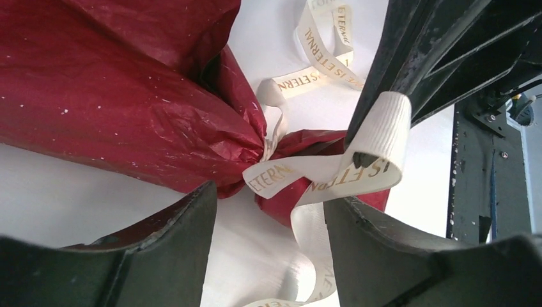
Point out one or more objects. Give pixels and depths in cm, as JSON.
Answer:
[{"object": "red paper", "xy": [115, 96], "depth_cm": 14.9}]

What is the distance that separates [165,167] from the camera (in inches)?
6.71

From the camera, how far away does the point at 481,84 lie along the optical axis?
11.4 cm

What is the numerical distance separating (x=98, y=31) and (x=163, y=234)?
0.482ft

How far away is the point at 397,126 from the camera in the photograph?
0.088 m

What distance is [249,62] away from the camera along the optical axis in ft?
0.943

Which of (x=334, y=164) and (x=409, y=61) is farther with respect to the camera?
(x=334, y=164)

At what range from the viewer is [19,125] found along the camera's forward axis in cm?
14.4

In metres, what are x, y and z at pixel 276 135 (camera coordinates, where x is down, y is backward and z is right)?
(-0.015, -0.223, 0.003)

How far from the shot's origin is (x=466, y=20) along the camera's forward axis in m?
0.079

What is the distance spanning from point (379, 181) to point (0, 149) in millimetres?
241

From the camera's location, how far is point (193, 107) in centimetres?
17.7

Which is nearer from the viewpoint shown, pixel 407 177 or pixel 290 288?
pixel 290 288

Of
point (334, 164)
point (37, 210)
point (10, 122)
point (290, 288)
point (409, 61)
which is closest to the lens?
point (409, 61)

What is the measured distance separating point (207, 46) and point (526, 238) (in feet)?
0.758

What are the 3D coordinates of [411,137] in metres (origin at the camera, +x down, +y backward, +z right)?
(-0.021, -0.332, 0.170)

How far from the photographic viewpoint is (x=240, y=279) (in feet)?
0.679

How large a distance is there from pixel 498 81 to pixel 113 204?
1.686 ft
